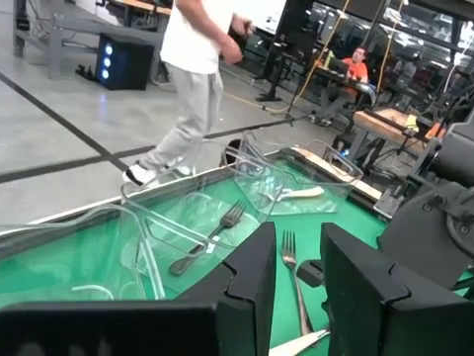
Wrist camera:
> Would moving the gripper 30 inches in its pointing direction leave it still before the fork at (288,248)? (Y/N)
N.
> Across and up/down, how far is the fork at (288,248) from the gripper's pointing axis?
Right by 0.9 inches, then down by 9.4 inches.
